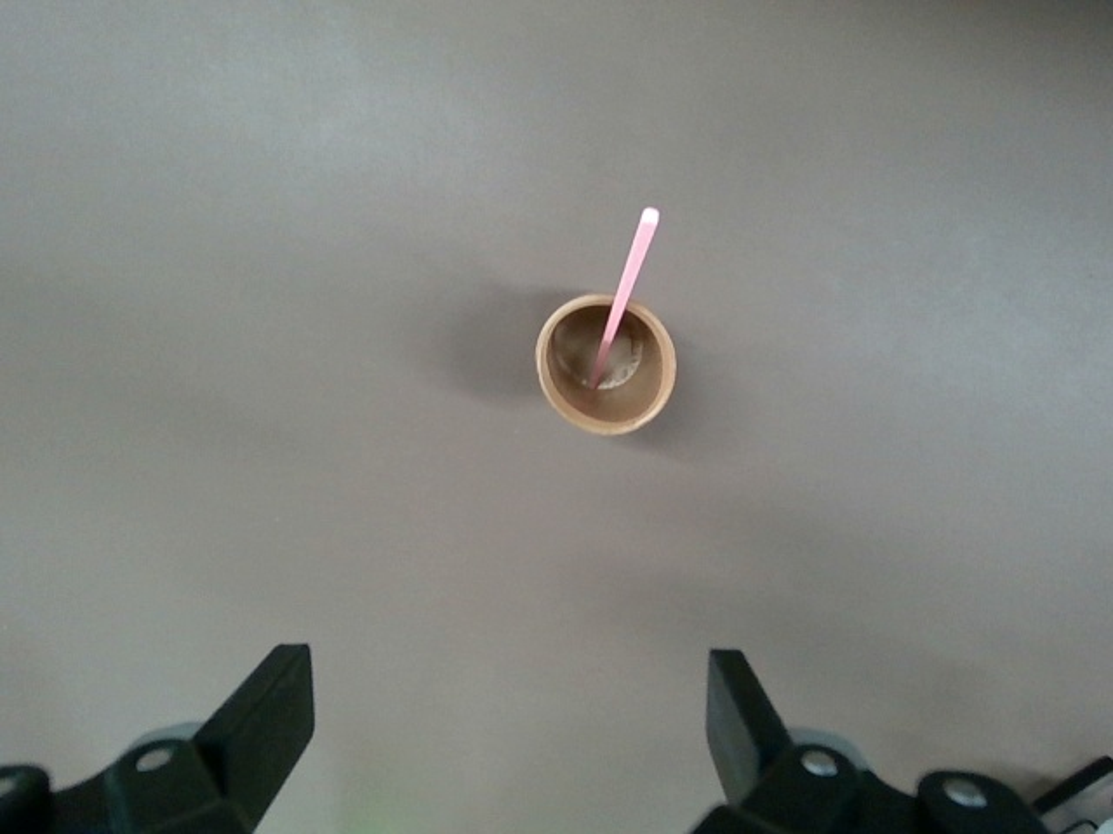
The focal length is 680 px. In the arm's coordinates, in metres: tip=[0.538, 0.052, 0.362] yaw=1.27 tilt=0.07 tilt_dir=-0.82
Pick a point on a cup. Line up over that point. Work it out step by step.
Cup: at (581, 407)
Spot straight below the gripper: (558, 412)
Gap right in the picture ≈ 0.017 m
Gap up in the picture ≈ 0.018 m
Picture right, in the arm's axes = (cos(yaw), sin(yaw)) = (cos(1.27), sin(1.27)) = (0.296, 0.955)
Picture up, in the arm's axes = (-sin(yaw), cos(yaw)) = (-0.955, 0.296)
Move = gap right · picture right + gap up · picture up = 0.017 · (0.296, 0.955) + 0.018 · (-0.955, 0.296) = (-0.012, 0.022) m
Goal = tip + move = (0.538, 0.052) + (-0.012, 0.022) = (0.526, 0.074) m
Distance to move = √((-0.012)² + 0.022²) = 0.025 m
Lined up before moving (within 0.02 m)? 0.025 ≥ 0.02, so no
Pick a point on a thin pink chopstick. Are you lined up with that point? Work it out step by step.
Thin pink chopstick: at (651, 216)
Spot straight below the gripper: (558, 412)
Gap right in the picture ≈ 0.048 m
Gap up in the picture ≈ 0.122 m
Picture right, in the arm's axes = (cos(yaw), sin(yaw)) = (cos(1.27), sin(1.27)) = (0.296, 0.955)
Picture up, in the arm's axes = (-sin(yaw), cos(yaw)) = (-0.955, 0.296)
Move = gap right · picture right + gap up · picture up = 0.048 · (0.296, 0.955) + 0.122 · (-0.955, 0.296) = (-0.102, 0.082) m
Goal = tip + move = (0.538, 0.052) + (-0.102, 0.082) = (0.436, 0.134) m
Distance to move = √((-0.102)² + 0.082²) = 0.131 m
Lined up (within 0.02 m)? 0.131 ≥ 0.02, so no
